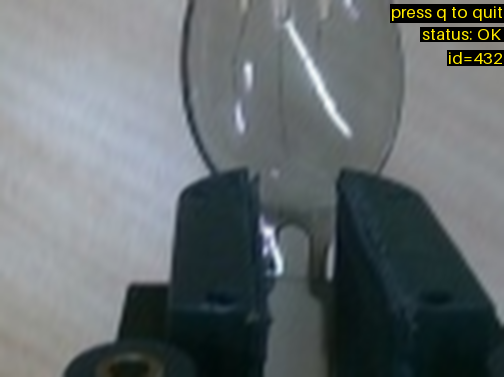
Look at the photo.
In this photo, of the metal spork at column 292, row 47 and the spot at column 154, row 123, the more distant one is the spot at column 154, row 123.
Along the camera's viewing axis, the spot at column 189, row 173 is 5.7 in out.
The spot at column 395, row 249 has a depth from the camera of 3.3 in.
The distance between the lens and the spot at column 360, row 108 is 4.3 in.
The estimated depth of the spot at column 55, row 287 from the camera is 5.5 in.
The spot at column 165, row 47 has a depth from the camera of 6.0 in.
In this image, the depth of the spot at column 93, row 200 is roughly 5.7 in.
